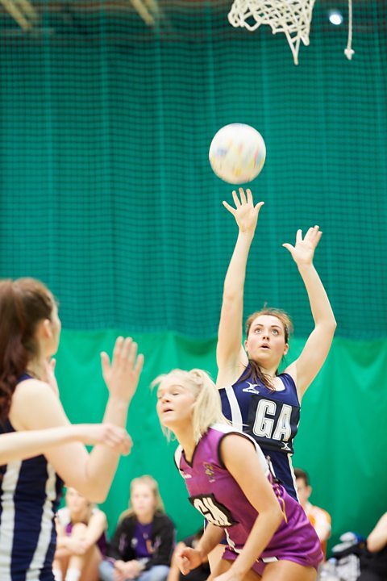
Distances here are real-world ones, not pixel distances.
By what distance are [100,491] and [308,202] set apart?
1507cm

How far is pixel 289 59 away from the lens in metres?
20.7

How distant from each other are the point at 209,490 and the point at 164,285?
12671 mm

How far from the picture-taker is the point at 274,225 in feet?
65.2

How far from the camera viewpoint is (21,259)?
800 inches

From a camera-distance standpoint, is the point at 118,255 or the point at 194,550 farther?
the point at 118,255

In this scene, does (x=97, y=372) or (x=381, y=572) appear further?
(x=97, y=372)

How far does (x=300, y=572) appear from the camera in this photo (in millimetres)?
7578

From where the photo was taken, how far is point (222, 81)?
68.5 ft

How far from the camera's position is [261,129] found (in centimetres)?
2042

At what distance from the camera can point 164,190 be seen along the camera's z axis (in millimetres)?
20141

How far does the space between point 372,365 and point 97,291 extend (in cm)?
348

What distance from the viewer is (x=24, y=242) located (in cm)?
2039

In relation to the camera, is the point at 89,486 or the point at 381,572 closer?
the point at 89,486

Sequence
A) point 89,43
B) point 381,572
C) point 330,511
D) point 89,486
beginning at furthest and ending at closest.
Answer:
point 89,43
point 330,511
point 381,572
point 89,486

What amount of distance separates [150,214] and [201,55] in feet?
7.38

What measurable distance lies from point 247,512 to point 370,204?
1289 cm

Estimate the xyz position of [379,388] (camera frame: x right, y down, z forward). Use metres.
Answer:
(2.07, 1.09, 18.64)

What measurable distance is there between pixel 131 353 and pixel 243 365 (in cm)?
367

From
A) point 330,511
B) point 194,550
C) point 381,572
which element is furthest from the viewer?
point 330,511

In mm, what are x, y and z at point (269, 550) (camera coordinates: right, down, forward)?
(349, 1190, 7668)

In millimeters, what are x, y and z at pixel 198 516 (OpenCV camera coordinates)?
(57, 2474, 18328)

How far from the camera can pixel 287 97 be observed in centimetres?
2058
